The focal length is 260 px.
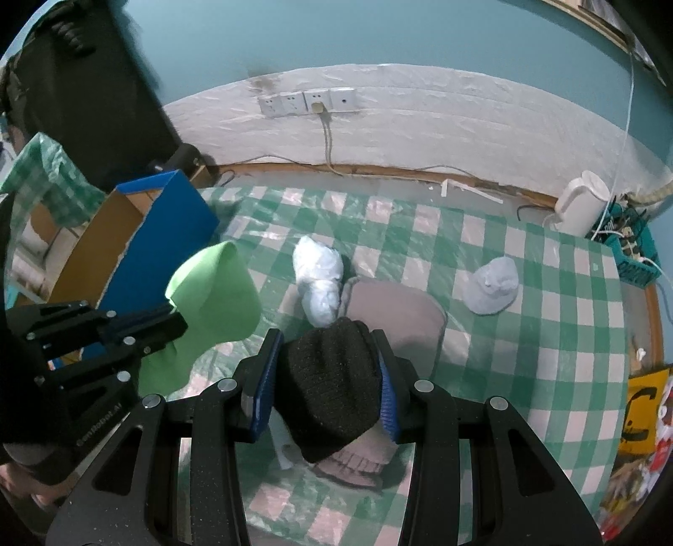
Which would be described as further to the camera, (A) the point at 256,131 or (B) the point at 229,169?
(B) the point at 229,169

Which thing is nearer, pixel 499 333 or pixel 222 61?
pixel 499 333

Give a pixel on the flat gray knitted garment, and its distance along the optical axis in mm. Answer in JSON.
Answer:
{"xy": [396, 311], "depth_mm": 246}

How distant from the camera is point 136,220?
0.411m

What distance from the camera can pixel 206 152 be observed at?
1.022 meters

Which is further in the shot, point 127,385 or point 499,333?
point 499,333

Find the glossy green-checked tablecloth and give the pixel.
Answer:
[555,336]

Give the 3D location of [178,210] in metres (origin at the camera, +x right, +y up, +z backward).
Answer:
(-0.189, 0.080, -0.289)

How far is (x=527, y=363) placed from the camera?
0.671ft

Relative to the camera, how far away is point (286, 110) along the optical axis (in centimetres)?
75.1

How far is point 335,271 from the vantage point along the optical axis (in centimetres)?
25.6

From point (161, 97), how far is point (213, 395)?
123.9 cm

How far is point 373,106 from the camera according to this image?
66.1cm

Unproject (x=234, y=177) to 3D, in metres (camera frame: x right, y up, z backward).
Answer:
(-0.404, 0.426, -1.056)

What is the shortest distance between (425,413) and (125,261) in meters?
0.296

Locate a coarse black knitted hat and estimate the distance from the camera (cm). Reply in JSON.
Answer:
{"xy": [328, 387], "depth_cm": 9.7}

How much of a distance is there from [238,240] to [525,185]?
933 millimetres

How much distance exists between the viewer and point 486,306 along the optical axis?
0.226 meters

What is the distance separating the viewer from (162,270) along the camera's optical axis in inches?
10.97

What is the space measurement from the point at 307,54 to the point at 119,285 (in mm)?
749
